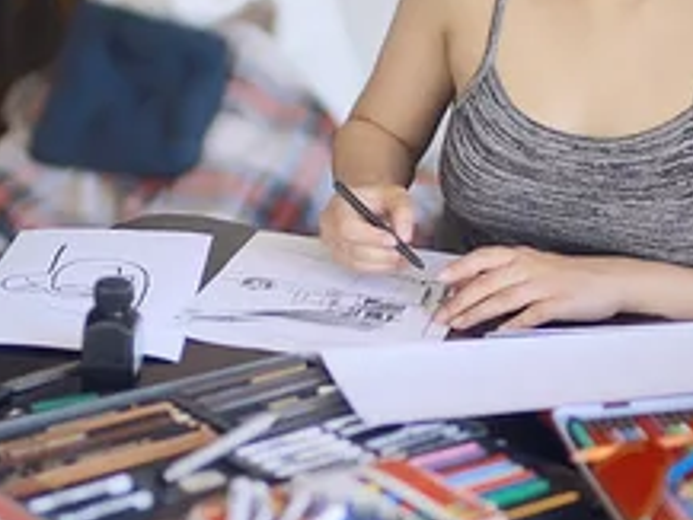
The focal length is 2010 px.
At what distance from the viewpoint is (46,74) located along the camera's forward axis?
3876 millimetres

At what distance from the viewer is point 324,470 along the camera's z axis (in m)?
1.17

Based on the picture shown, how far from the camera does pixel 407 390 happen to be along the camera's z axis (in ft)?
4.32

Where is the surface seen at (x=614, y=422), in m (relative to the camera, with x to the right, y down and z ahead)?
(0.17, 0.10, 1.27)

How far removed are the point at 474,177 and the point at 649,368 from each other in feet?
1.46

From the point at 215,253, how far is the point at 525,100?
1.08 feet

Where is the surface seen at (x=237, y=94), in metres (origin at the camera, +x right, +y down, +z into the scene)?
(-0.20, -0.30, 3.63)

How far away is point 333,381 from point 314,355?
58mm

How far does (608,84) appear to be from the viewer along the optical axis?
1.74 metres

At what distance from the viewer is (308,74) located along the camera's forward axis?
3685mm

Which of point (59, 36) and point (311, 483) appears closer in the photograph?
point (311, 483)

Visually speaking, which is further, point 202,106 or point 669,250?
point 202,106

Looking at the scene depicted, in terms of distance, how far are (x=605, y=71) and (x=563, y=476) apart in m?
0.61

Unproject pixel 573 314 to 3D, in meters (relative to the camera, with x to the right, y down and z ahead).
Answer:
(0.17, 0.04, 1.50)

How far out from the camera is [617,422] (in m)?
1.27

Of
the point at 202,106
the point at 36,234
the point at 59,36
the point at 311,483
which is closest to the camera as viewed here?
the point at 311,483

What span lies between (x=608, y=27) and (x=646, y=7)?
0.04 meters

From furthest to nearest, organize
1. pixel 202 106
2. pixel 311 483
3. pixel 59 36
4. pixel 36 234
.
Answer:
pixel 59 36 → pixel 202 106 → pixel 36 234 → pixel 311 483

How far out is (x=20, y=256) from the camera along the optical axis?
5.10ft

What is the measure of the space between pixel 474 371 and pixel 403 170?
534mm

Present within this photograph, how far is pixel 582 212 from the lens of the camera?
1746 mm

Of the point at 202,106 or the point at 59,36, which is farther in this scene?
the point at 59,36

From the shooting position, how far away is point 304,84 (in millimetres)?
3660
